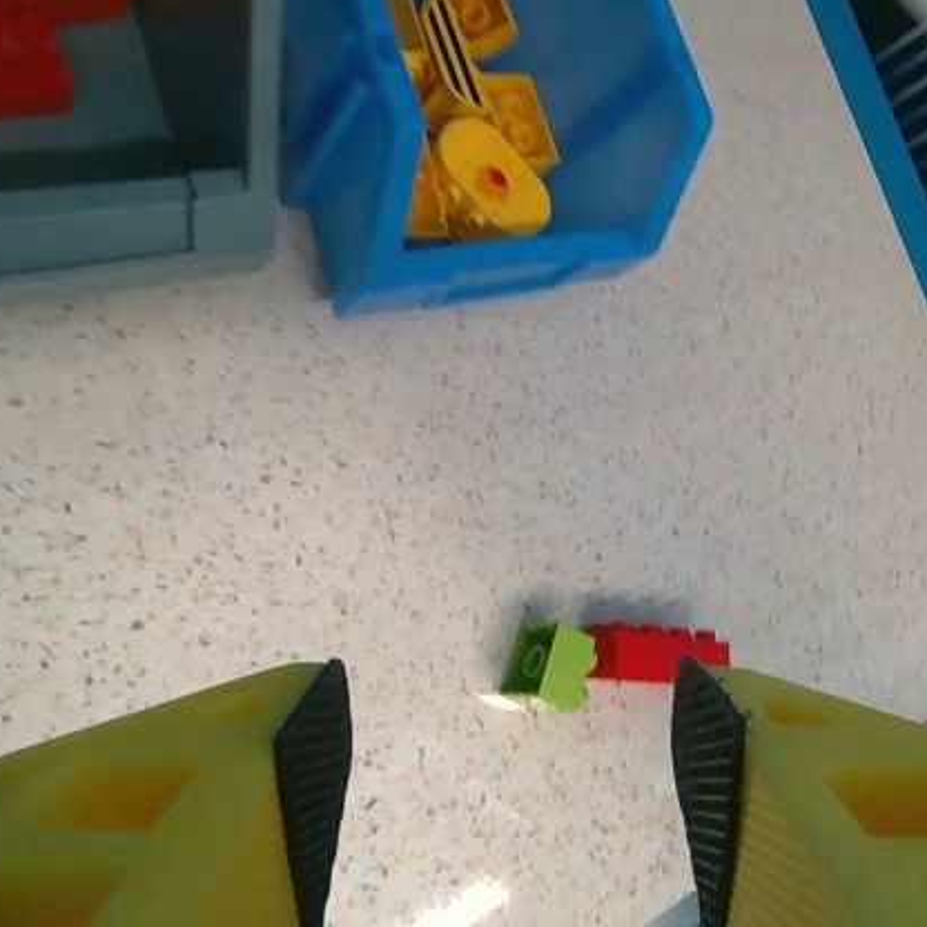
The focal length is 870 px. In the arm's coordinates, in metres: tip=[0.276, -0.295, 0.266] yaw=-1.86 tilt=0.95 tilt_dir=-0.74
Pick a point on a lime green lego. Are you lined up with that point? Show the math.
Lime green lego: pixel (553, 658)
Going straight down, the gripper lands at: (134, 703)
Offset right in the image ≈ 0.152 m
Offset up in the image ≈ 0.018 m
Image right, in the arm's axes = (cos(yaw), sin(yaw)) = (cos(-1.86), sin(-1.86)) = (-0.285, -0.958)
Image up, in the arm's axes = (-sin(yaw), cos(yaw)) = (0.958, -0.285)
Move = offset right × image right + offset up × image up = 0.152 × (-0.285, -0.958) + 0.018 × (0.958, -0.285) = (-0.026, -0.151) m
Goal = tip + move = (0.276, -0.295) + (-0.026, -0.151) = (0.250, -0.446) m
Length of the move = √((-0.026)² + (-0.151)²) = 0.153 m
Lined up (within 0.02 m)? 0.153 ≥ 0.02, so no
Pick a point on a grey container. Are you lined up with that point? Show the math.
Grey container: pixel (152, 186)
Going straight down, the gripper lands at: (134, 703)
Offset right in the image ≈ -0.026 m, after correcting for the viewing angle (in raw pixels, the point is right of the landing spot)
Offset up in the image ≈ 0.164 m
Image right, in the arm's axes = (cos(yaw), sin(yaw)) = (cos(-1.86), sin(-1.86)) = (-0.285, -0.958)
Image up, in the arm's axes = (-sin(yaw), cos(yaw)) = (0.958, -0.285)
Move = offset right × image right + offset up × image up = -0.026 × (-0.285, -0.958) + 0.164 × (0.958, -0.285) = (0.165, -0.022) m
Goal = tip + move = (0.276, -0.295) + (0.165, -0.022) = (0.441, -0.317) m
Length of the move = √(0.165² + (-0.022)²) = 0.166 m
Lined up (within 0.02 m)? 0.166 ≥ 0.02, so no
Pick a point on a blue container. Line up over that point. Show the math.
Blue container: pixel (602, 47)
Going straight down, the gripper lands at: (134, 703)
Offset right in the image ≈ 0.149 m
Offset up in the image ≈ 0.283 m
Image right, in the arm's axes = (cos(yaw), sin(yaw)) = (cos(-1.86), sin(-1.86)) = (-0.285, -0.958)
Image up, in the arm's axes = (-sin(yaw), cos(yaw)) = (0.958, -0.285)
Move = offset right × image right + offset up × image up = 0.149 × (-0.285, -0.958) + 0.283 × (0.958, -0.285) = (0.229, -0.223) m
Goal = tip + move = (0.276, -0.295) + (0.229, -0.223) = (0.505, -0.518) m
Length of the move = √(0.229² + (-0.223)²) = 0.320 m
Lined up to begin with (within 0.02 m)? 0.320 ≥ 0.02, so no
